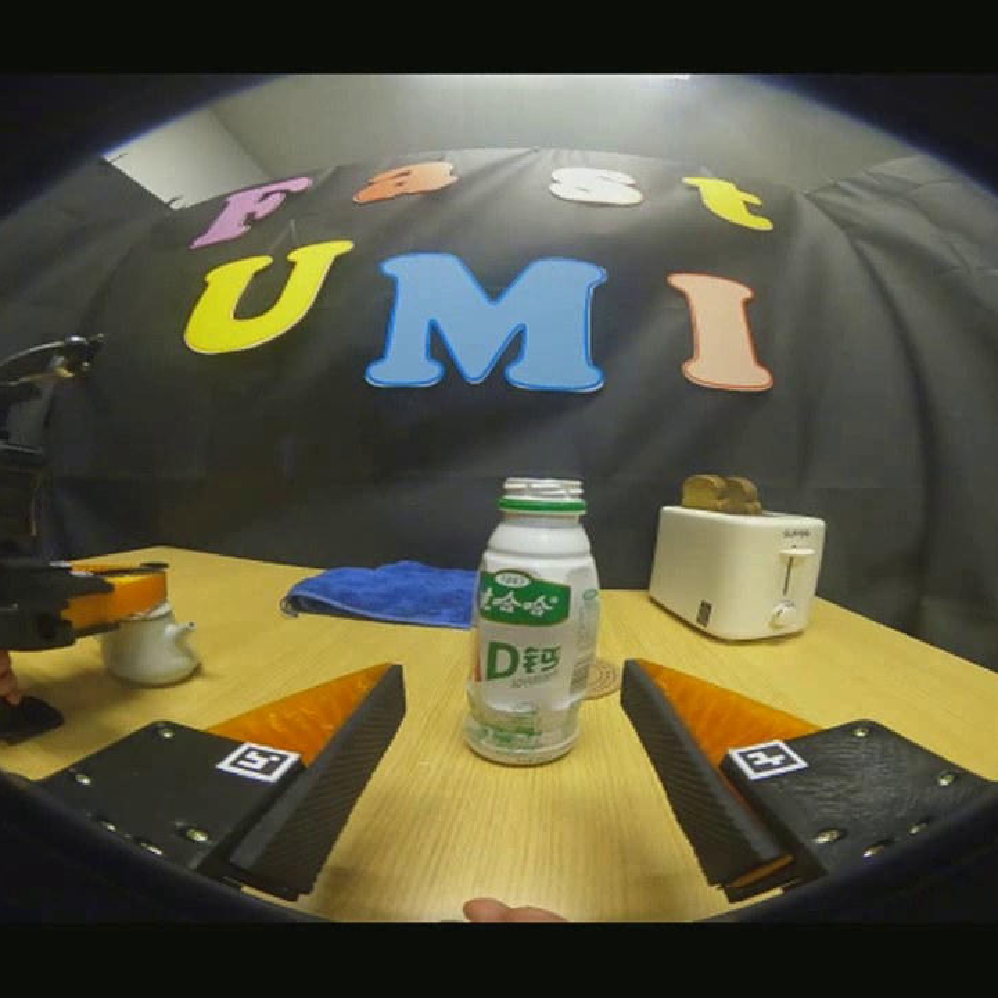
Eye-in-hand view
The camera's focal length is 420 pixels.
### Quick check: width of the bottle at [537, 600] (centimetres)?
Roughly 5.9 cm.

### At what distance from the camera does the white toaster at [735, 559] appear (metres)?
0.367 m from the camera.

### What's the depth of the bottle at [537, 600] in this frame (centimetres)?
18.1 cm.

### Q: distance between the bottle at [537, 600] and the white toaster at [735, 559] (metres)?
approx 0.295 m

